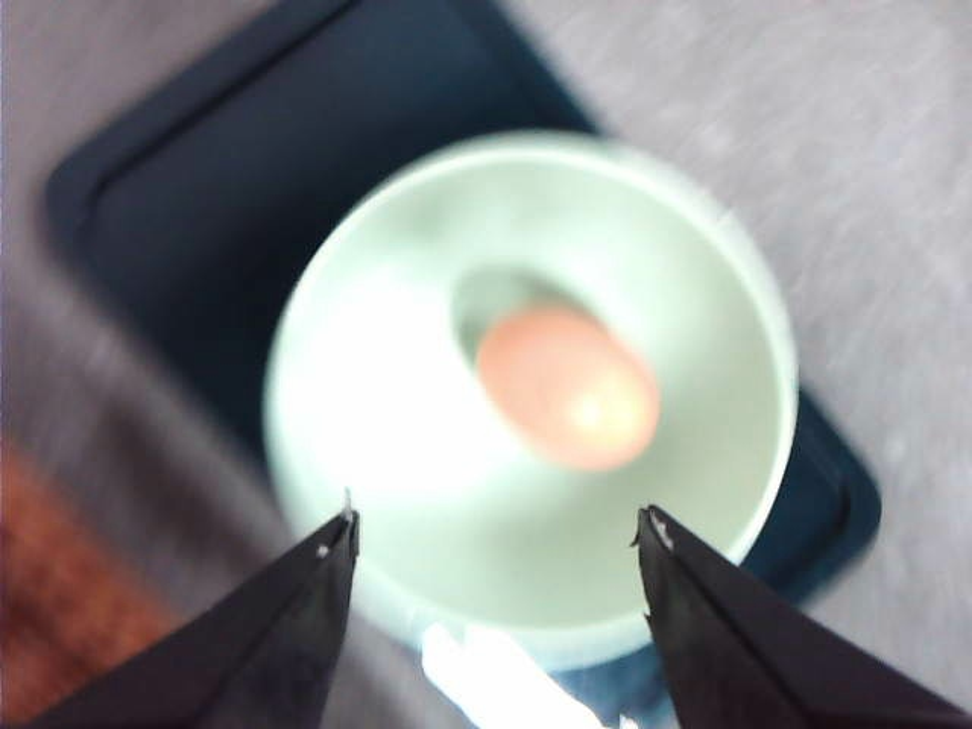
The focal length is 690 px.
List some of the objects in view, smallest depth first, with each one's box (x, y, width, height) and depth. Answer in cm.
- brown cloth: [0, 437, 176, 284]; 20.8 cm
- brown egg: [477, 305, 184, 166]; 20.9 cm
- pale green bowl: [266, 132, 531, 538]; 21.5 cm
- dark blue tray: [49, 0, 830, 721]; 22.0 cm

